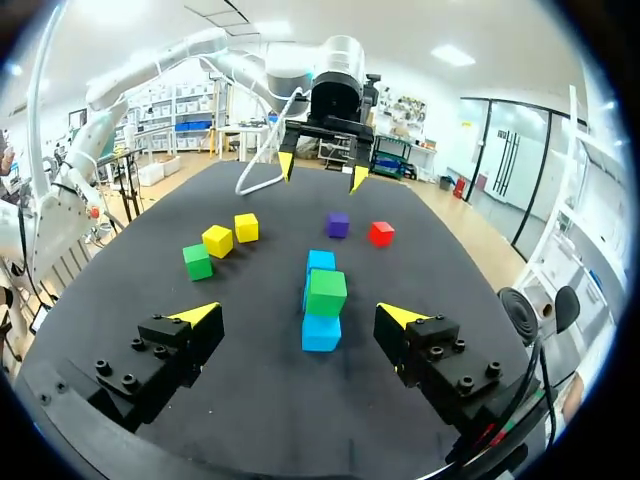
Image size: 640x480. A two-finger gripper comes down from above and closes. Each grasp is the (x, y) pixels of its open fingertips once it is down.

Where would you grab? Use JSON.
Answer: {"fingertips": [[319, 230], [352, 229]]}

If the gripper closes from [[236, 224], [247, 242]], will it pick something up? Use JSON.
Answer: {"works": true}

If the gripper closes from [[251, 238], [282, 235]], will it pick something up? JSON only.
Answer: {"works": false, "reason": "finger_hits_object"}

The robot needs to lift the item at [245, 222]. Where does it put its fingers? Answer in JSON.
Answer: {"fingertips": [[228, 234], [263, 230]]}

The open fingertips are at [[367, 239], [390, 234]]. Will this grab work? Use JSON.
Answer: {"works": true}

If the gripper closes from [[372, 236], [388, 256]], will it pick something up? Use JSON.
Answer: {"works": false, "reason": "finger_hits_object"}

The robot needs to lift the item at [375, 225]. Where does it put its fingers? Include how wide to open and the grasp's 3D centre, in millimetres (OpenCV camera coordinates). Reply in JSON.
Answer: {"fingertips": [[361, 235], [396, 238]], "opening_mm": 68, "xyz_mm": [125, 7, 348]}

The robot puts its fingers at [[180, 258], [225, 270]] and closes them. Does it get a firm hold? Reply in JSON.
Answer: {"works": true}

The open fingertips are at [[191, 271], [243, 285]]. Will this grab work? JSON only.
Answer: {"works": false, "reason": "finger_hits_object"}

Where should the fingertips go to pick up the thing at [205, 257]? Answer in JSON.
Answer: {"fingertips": [[179, 272], [218, 261]]}

